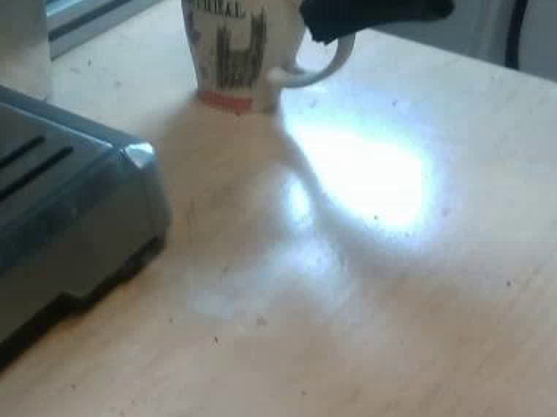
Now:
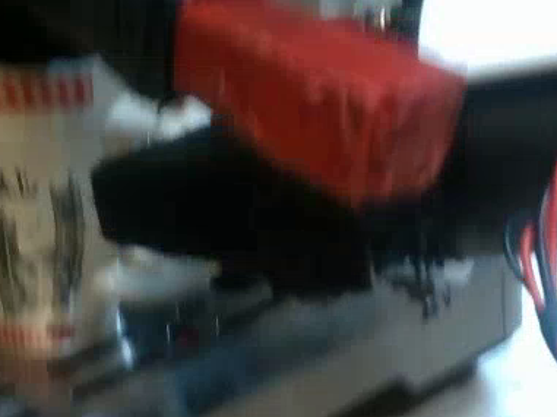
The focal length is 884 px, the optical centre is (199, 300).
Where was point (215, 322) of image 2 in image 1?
out of view
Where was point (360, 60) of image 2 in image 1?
out of view
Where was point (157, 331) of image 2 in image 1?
out of view
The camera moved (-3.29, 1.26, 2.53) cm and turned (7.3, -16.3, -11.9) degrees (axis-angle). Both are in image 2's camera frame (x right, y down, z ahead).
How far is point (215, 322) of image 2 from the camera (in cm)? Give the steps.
Match in image 1: out of view, so can't triangulate
Depth: about 31.9 cm
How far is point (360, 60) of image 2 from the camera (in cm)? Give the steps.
Match in image 1: out of view, so can't triangulate
Depth: about 13.4 cm
